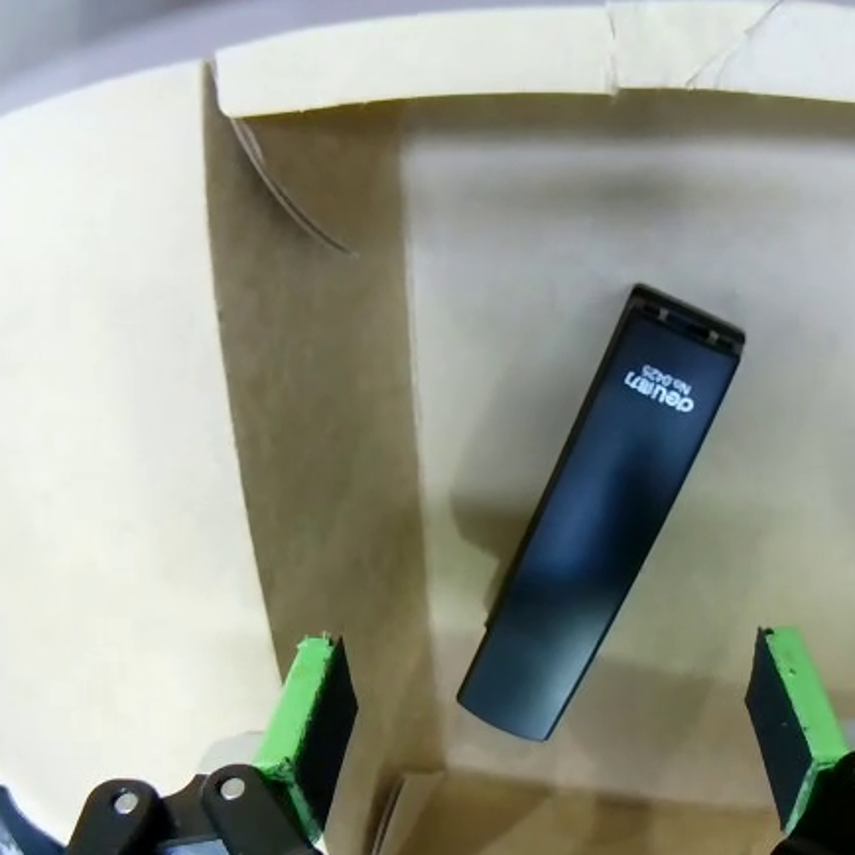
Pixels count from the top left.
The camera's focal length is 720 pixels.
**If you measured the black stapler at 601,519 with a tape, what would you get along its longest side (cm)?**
About 12.2 cm, I think.

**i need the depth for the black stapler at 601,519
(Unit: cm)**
Its depth is about 16.8 cm.

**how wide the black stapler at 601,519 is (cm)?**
Maybe 2.9 cm.

